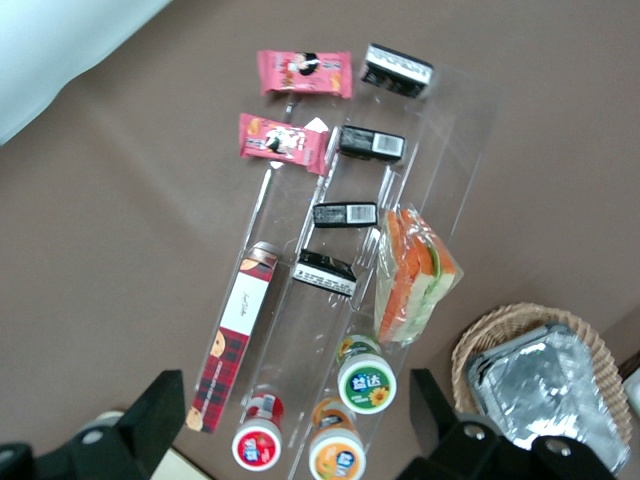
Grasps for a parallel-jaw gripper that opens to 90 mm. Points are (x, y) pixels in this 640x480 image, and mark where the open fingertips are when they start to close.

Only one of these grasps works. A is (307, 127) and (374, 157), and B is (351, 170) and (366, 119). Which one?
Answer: B

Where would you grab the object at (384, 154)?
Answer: [[363, 168], [373, 125]]

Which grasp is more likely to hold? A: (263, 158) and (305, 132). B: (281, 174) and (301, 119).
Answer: B

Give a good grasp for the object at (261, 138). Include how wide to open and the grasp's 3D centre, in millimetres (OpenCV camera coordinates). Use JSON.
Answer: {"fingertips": [[279, 170], [289, 120]], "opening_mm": 69, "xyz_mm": [-55, -131, 532]}

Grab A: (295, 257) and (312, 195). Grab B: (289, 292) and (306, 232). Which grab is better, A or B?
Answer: B

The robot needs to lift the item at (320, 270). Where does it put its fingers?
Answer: [[317, 291], [333, 251]]

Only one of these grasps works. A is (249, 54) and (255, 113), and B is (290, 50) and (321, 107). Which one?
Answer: B

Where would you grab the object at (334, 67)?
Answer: [[302, 106], [307, 50]]

